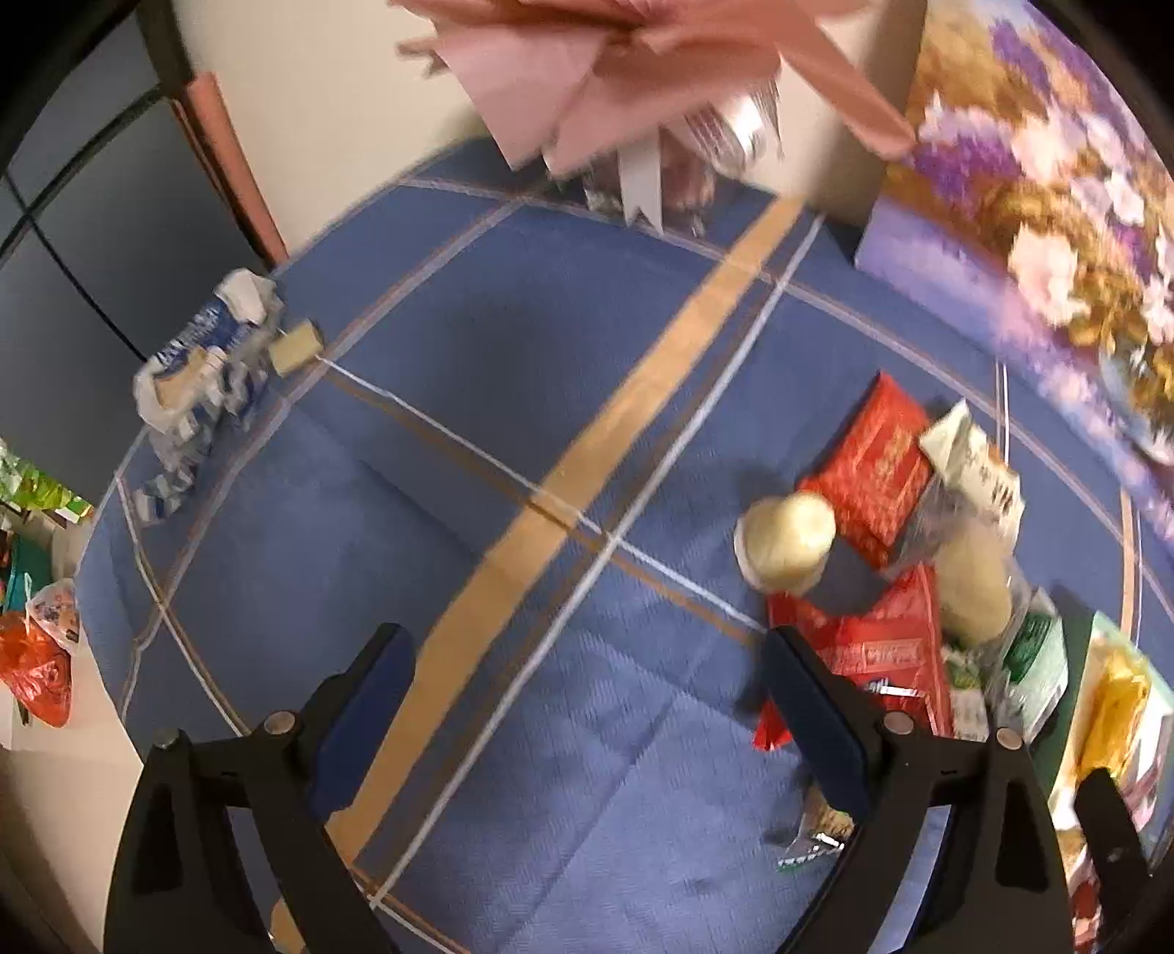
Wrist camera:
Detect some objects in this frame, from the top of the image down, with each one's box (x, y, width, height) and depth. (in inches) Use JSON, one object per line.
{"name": "small beige block", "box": [268, 320, 56, 57], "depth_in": 10.3}
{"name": "red snack packet", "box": [798, 373, 134, 195], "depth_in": 7.7}
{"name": "cream colored round candy", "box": [734, 492, 102, 102], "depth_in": 6.7}
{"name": "red snack packet", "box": [754, 564, 199, 187], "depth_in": 5.0}

